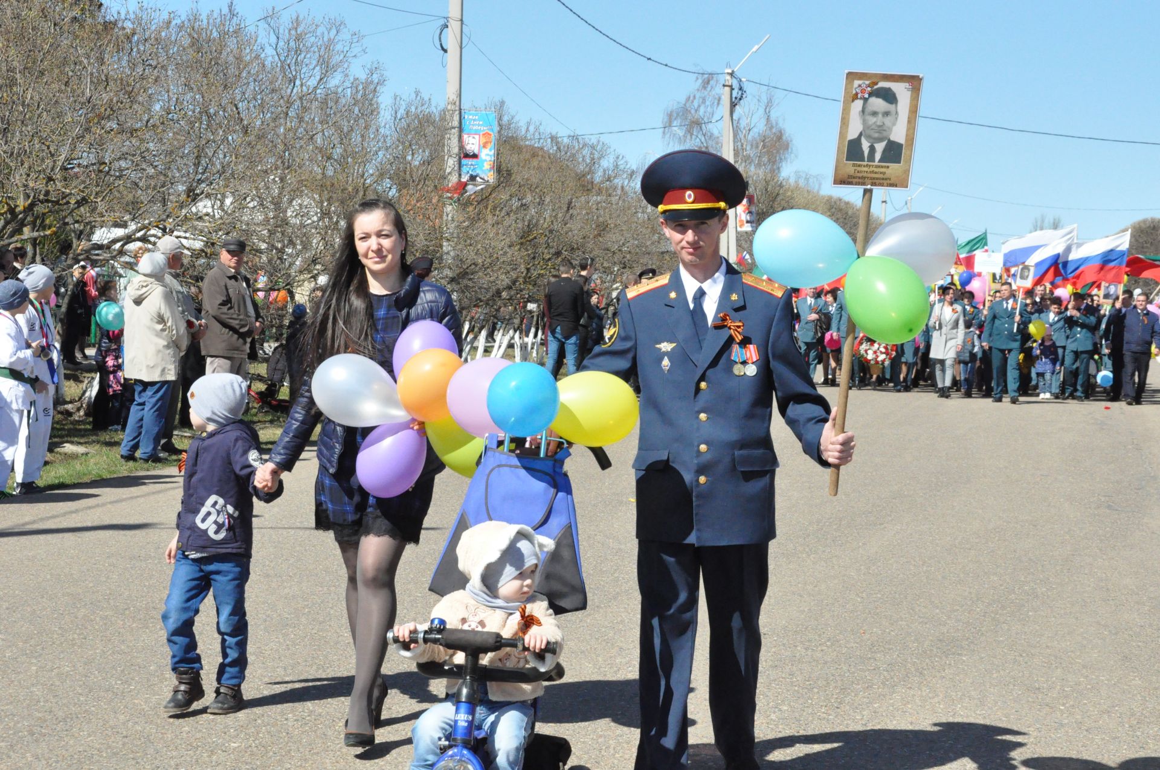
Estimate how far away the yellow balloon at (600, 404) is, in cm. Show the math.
Endpoints: (553, 420), (638, 420)
Actual size ~ 27.6 cm
Size in the image = 638 - 553 = 85 px
Focal length ~ 1160 px
Depth = focal length * actual size / size in the image = 1160 * 27.6 / 85 = 376.7 cm
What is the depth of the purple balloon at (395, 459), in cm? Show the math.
Endpoints: (392, 422), (392, 497)
Actual size ~ 26.5 cm
Size in the image = 497 - 422 = 75 px
Depth = focal length * actual size / size in the image = 1160 * 26.5 / 75 = 409.9 cm
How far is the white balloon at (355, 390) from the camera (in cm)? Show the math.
Endpoints: (312, 377), (411, 417)
Actual size ~ 37.5 cm
Size in the image = sqrt((411 - 312)**2 + (417 - 377)**2) = 107 px
Depth = focal length * actual size / size in the image = 1160 * 37.5 / 107 = 406.5 cm
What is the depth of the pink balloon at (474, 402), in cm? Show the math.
Endpoints: (482, 358), (482, 437)
Actual size ~ 26.5 cm
Size in the image = 437 - 358 = 79 px
Depth = focal length * actual size / size in the image = 1160 * 26.5 / 79 = 389.1 cm
